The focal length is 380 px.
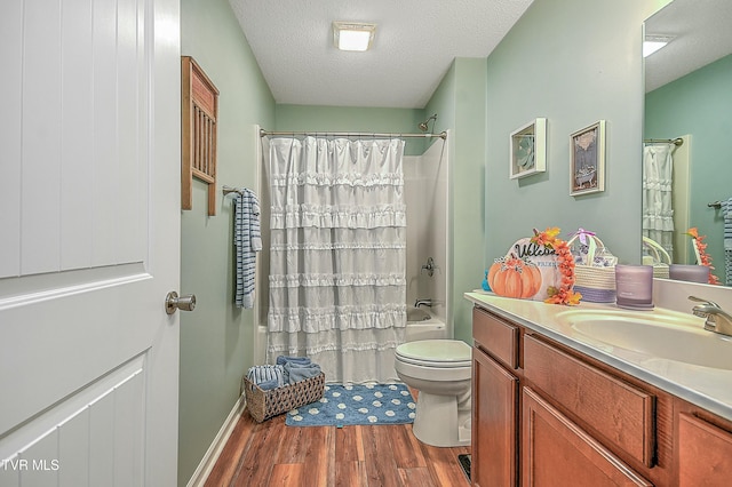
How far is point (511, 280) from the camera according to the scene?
5.18 ft

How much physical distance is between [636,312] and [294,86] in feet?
9.49

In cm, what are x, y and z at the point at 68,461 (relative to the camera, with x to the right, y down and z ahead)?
(-46, 34, 59)

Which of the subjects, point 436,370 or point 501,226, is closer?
point 436,370

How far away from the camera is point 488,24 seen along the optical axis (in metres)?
2.28

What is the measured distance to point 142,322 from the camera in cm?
81

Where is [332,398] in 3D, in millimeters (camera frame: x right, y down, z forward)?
(-230, 1054, 2602)

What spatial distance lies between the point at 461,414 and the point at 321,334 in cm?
112

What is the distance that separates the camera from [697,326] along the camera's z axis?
1027mm

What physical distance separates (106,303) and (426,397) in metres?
1.77

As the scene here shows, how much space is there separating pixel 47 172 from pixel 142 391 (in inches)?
19.6

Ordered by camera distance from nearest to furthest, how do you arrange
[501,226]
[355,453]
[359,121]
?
[355,453] → [501,226] → [359,121]

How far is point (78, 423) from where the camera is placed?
24.3 inches

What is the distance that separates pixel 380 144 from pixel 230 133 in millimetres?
1167

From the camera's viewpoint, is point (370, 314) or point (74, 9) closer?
point (74, 9)

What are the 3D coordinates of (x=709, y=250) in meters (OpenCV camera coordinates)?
(1.04, 0.02, 1.16)

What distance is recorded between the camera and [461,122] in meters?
2.70

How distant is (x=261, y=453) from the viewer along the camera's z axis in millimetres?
1947

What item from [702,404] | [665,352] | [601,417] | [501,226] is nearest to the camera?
[702,404]

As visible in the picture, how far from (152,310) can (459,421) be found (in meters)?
1.93

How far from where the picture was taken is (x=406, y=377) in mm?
2074

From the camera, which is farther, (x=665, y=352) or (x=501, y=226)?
(x=501, y=226)

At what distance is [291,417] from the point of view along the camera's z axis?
2.31m
